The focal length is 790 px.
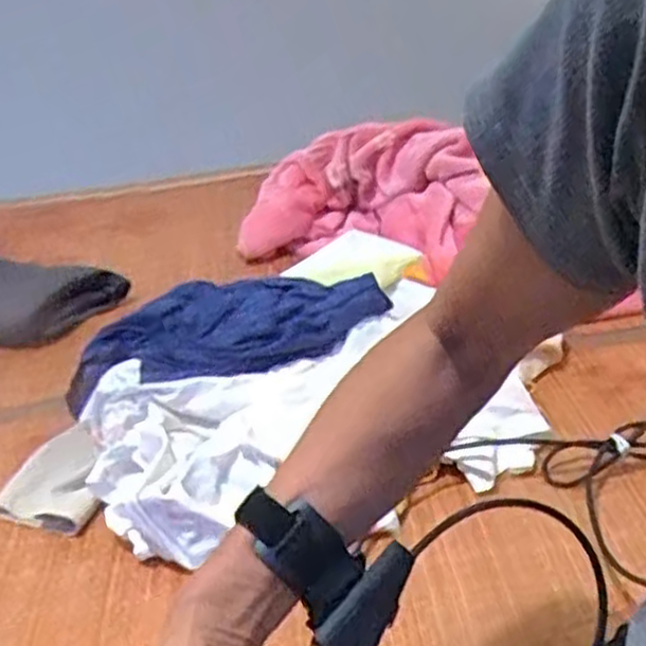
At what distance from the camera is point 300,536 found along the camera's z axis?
0.399m

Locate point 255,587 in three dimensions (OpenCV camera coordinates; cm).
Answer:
(-3.3, 12.9, 38.7)

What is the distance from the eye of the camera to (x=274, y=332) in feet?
2.627

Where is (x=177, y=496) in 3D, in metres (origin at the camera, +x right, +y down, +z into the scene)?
(-0.119, 0.142, 0.645)

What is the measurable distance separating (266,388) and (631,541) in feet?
1.143

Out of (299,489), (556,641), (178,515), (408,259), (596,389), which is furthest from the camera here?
(408,259)

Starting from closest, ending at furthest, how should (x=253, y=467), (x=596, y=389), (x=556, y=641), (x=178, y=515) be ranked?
(x=556, y=641), (x=178, y=515), (x=253, y=467), (x=596, y=389)

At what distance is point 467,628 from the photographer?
1.945ft

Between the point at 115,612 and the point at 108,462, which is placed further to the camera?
the point at 108,462

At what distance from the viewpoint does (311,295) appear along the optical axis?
857 mm

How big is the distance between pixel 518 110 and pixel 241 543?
0.242m

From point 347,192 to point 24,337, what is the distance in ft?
1.718

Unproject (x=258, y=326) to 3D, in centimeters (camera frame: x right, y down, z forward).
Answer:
(-6.5, 0.4, 80.3)

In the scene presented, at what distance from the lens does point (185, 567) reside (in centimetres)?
65.7

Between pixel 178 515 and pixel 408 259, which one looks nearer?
pixel 178 515

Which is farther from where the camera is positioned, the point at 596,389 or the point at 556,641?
the point at 596,389

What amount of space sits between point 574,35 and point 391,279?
26.66 inches

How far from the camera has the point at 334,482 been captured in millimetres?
409

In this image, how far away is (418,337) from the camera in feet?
1.419

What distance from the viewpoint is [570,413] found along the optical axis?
800 millimetres

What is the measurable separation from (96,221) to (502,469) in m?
0.965

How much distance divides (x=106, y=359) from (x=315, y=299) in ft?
0.743

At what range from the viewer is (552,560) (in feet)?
2.063
